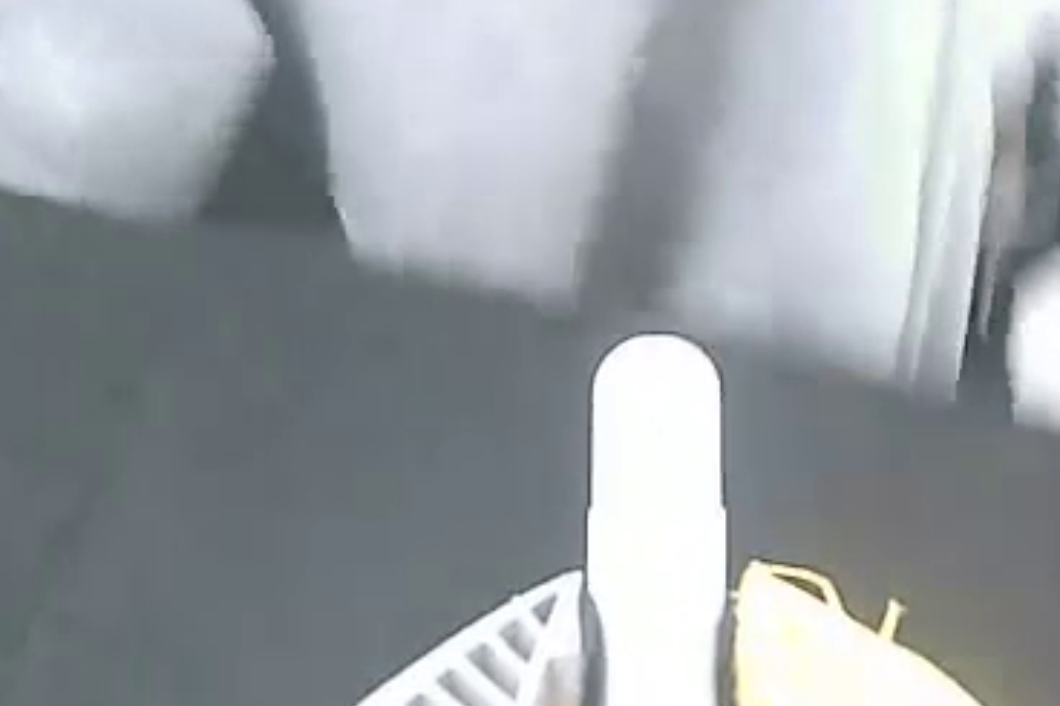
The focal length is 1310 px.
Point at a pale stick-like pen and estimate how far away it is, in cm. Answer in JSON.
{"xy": [661, 511], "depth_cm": 13.3}
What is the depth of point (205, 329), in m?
0.35
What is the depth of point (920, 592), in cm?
36.1
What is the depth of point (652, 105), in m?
0.61
